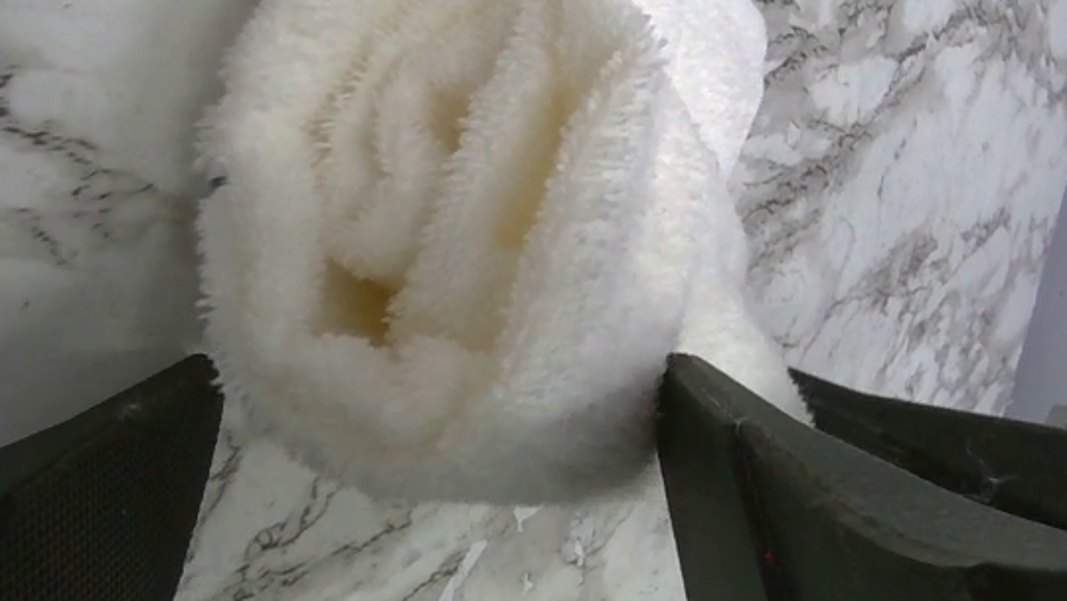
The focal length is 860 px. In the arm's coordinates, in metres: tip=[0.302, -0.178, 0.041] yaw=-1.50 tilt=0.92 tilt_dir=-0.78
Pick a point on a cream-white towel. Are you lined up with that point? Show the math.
Cream-white towel: at (473, 236)
Going straight down, the gripper lands at: (434, 372)
Gap right in the picture ~ -0.010 m (measured in the arm's xy plane; from this camera angle, the point appears right of the landing spot)
Gap up in the picture ~ 0.031 m
Picture right, in the arm's axes = (cos(yaw), sin(yaw)) = (cos(-1.50), sin(-1.50)) = (0.071, -0.997)
Picture up, in the arm's axes = (-sin(yaw), cos(yaw)) = (0.997, 0.071)
Move = gap right * picture right + gap up * picture up = -0.010 * (0.071, -0.997) + 0.031 * (0.997, 0.071) = (0.030, 0.012) m
New position = tip + move = (0.302, -0.178) + (0.030, 0.012) = (0.332, -0.166) m
Distance to move = sqrt(0.030**2 + 0.012**2) = 0.032 m
Lined up (within 0.02 m)? 0.032 >= 0.02, so no
